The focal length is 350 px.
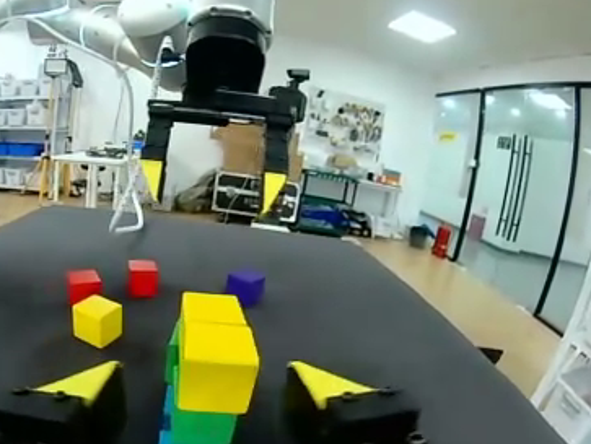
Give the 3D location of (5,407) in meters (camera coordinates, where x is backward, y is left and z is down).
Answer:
(-0.045, 0.059, 0.040)

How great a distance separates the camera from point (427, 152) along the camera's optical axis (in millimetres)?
4897

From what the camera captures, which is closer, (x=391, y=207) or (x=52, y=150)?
(x=52, y=150)

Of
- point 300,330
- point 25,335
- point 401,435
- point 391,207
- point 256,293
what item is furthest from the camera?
point 391,207

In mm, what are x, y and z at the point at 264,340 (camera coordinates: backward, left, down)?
(-303, 26, 109)

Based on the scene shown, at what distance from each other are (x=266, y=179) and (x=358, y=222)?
4.34 metres

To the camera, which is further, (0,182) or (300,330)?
(0,182)

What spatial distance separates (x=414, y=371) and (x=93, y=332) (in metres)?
0.29

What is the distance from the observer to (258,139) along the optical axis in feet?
13.25

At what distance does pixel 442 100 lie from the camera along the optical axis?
4.71 metres

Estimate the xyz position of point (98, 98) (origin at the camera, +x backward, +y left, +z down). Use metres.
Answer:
(-3.647, 2.400, -1.638)

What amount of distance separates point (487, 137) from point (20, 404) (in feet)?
15.70

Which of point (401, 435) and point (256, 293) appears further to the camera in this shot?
point (256, 293)

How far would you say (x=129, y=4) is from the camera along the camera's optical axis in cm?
34.4

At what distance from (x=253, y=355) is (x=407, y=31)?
4.32 meters

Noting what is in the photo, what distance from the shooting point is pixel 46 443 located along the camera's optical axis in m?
0.05

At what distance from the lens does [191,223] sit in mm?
651

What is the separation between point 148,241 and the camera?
49.6 centimetres

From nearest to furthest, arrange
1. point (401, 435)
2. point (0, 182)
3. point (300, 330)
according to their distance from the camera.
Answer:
point (401, 435)
point (300, 330)
point (0, 182)

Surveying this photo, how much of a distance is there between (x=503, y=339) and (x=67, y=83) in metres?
5.31

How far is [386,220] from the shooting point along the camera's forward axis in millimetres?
4811

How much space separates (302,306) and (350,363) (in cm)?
11.5

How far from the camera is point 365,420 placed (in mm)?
66
